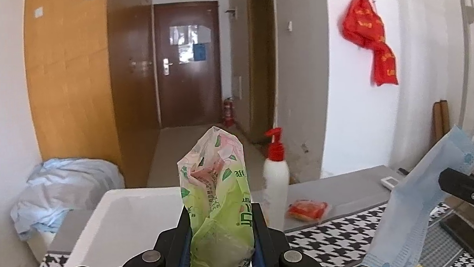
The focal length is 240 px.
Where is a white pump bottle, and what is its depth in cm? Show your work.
Pixel: (276, 177)
Edges: (264, 178), (289, 179)
Size in the image = √((289 − 264)² + (179 − 178)²) = 25 px
Physical size ≈ 4.2 cm
Depth = focal length × physical size / size in the image = 240 × 4.2 / 25 = 40.3 cm
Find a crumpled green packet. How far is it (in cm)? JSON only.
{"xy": [219, 216], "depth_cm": 9.3}
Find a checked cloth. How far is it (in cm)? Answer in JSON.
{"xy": [332, 240], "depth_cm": 39.2}
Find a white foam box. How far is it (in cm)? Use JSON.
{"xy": [126, 228], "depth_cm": 27.2}
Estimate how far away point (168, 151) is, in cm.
291.6
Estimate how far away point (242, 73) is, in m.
3.138
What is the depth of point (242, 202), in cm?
10.0
